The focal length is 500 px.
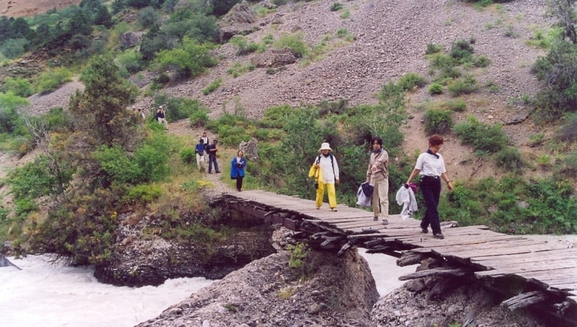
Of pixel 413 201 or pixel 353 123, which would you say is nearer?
pixel 413 201

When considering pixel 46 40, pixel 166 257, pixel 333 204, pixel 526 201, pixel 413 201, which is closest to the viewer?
pixel 413 201

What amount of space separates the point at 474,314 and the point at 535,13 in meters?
31.0

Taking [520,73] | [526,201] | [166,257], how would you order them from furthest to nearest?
[520,73] > [526,201] > [166,257]

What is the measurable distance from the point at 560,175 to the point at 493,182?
2.44 meters

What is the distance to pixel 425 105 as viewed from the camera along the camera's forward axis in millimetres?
24531

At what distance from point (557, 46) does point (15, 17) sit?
72566 mm

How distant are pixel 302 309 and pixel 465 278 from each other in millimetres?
3918

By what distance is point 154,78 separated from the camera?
35625 mm

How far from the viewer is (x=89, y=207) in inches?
608

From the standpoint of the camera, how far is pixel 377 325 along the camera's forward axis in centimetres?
811

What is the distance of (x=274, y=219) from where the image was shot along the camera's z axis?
12227mm

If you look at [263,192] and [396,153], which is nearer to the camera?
[263,192]

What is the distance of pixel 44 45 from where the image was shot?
156ft

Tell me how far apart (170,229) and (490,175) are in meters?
13.0

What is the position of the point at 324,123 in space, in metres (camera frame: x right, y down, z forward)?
(1.60, -1.78, 21.86)

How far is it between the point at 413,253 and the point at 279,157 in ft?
40.9

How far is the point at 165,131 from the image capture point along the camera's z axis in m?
22.7

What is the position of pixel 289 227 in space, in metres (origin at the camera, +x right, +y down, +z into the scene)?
(0.02, 1.48, 11.42)

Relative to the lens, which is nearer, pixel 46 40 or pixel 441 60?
pixel 441 60

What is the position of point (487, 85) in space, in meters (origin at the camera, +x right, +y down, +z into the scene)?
(10.09, -3.95, 25.20)

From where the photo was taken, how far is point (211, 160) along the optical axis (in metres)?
18.4

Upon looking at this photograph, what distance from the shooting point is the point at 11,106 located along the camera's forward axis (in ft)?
105
